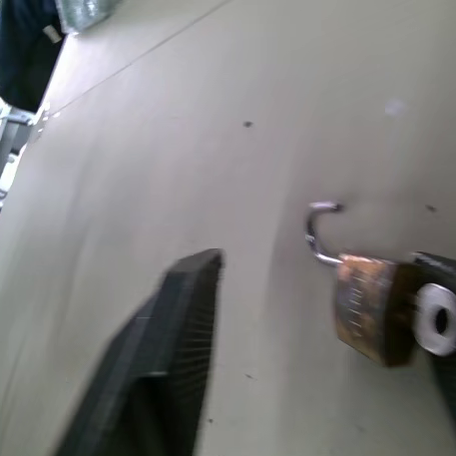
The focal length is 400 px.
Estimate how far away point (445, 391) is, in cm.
8.2
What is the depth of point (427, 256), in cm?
9.0
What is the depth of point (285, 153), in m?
0.14
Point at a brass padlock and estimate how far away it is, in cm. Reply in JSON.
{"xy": [375, 289], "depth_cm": 8.8}
